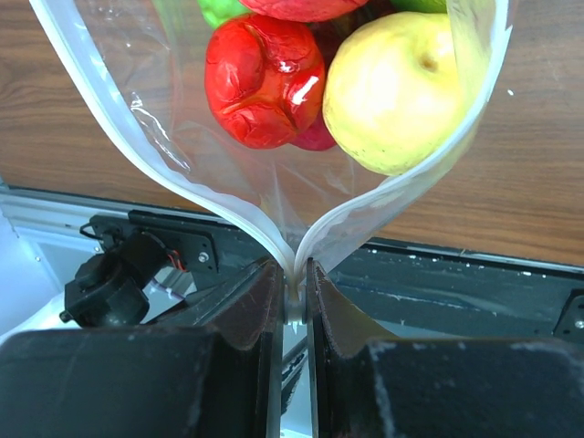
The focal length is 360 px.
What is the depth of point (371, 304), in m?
0.452
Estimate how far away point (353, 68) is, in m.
0.184
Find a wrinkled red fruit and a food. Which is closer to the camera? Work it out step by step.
Wrinkled red fruit: at (265, 67), depth ≈ 19.9 cm
Food: at (394, 104), depth ≈ 17.8 cm
Comparison: 17.8 < 19.9
Answer: food
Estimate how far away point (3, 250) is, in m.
0.597
